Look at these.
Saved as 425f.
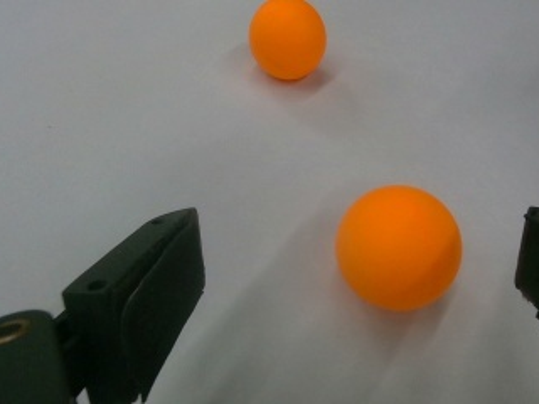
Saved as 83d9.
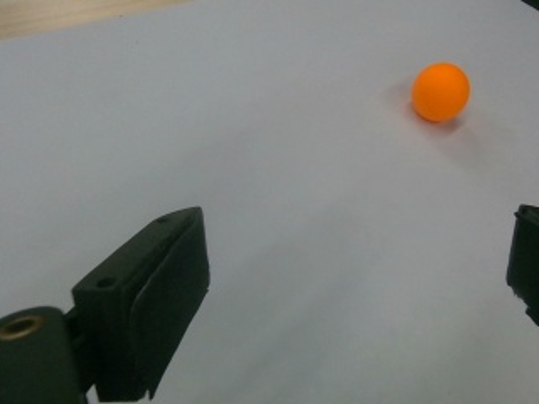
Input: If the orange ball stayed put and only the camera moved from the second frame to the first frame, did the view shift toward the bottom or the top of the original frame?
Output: The top.
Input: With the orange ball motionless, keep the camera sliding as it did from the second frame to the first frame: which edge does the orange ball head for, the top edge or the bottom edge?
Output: The bottom edge.
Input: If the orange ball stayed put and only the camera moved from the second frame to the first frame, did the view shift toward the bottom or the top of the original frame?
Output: The top.
